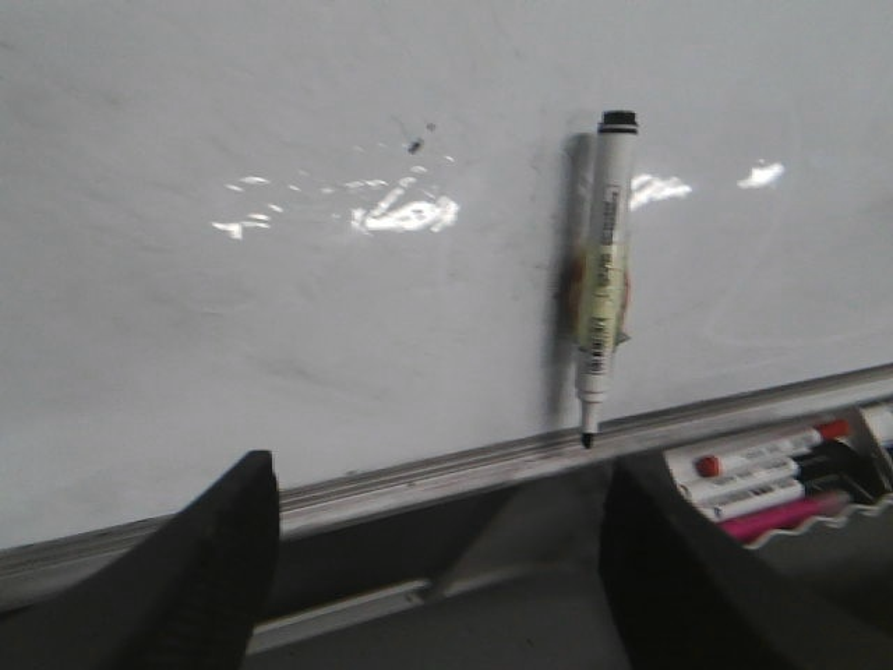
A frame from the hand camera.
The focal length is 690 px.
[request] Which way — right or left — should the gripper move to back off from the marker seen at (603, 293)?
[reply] left
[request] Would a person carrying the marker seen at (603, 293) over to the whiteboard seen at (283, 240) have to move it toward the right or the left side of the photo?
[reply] left
